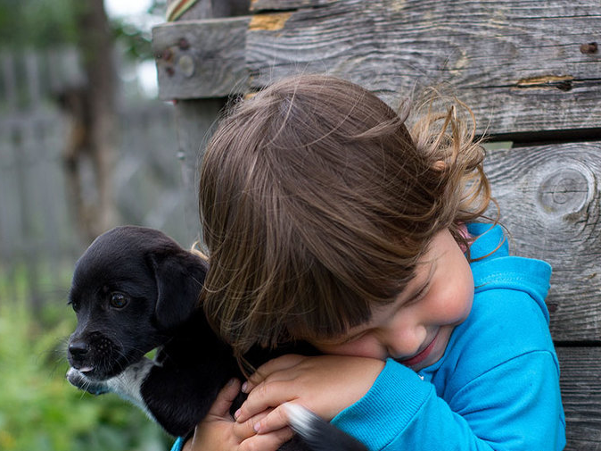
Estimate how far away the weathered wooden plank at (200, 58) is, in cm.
111.7
